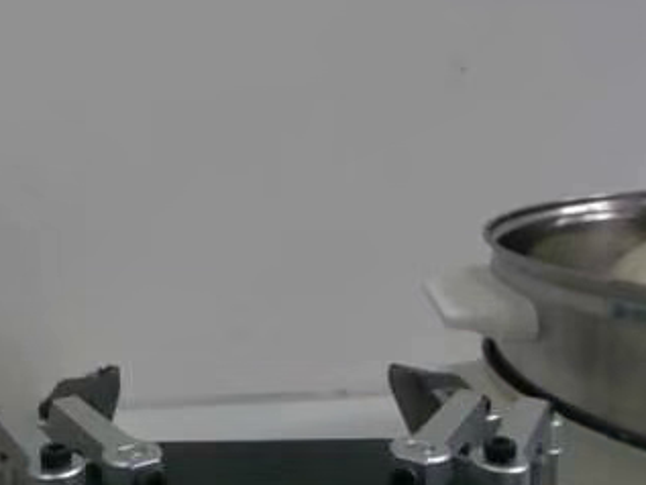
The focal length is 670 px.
[request] Is pixel x=369, y=367 less than 50 cm out from the lens?
[reply] Nope.
[request] How far off is pixel x=219, y=274 from whoever took this picture?
[reply] Around 70.6 cm.
[request] How far is pixel x=280, y=267 from me, looking through this camera?
[reply] Around 71.0 cm.
[request] I want to know how far pixel x=545, y=43 is from the camera.
[reply] Around 68.5 cm.
[request] Estimate the camera's range to pixel x=483, y=117.
[reply] Around 69.5 cm.
[request] Could you estimate how far pixel x=634, y=39 is from the camera?
[reply] Around 69.2 cm.
[request] At what distance from the camera does pixel x=194, y=162 appear?
[reply] Around 68.0 cm.
